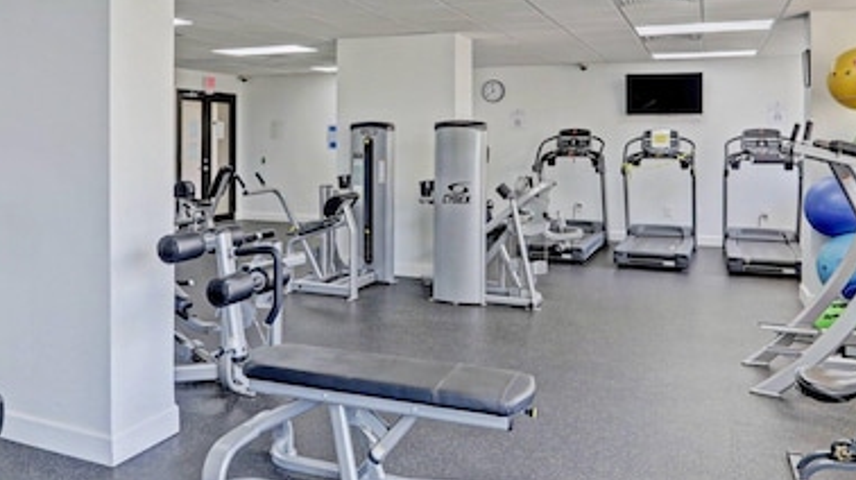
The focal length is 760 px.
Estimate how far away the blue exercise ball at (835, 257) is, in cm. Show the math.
Edge pixels: (848, 233), (821, 283)
True size: about 38.1 cm
Size in the image = sqrt((848 - 821)^2 + (283 - 233)^2) = 57 px
Distance from the camera = focal length * true size / size in the image = 760 * 38.1 / 57 = 508.0 cm
